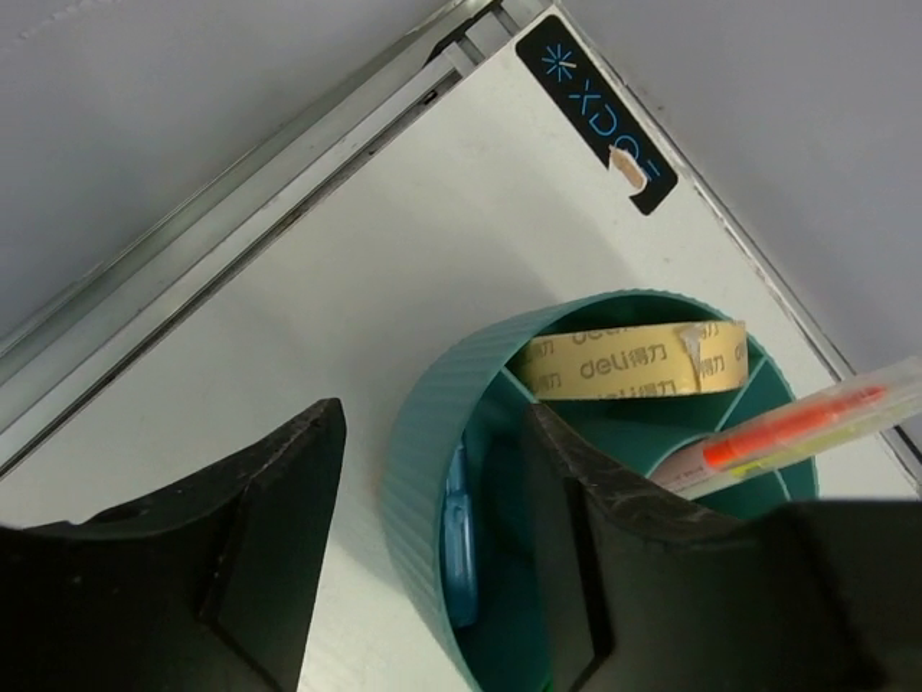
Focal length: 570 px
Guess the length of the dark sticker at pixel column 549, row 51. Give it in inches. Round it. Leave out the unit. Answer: 4
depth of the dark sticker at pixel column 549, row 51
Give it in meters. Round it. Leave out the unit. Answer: 0.28
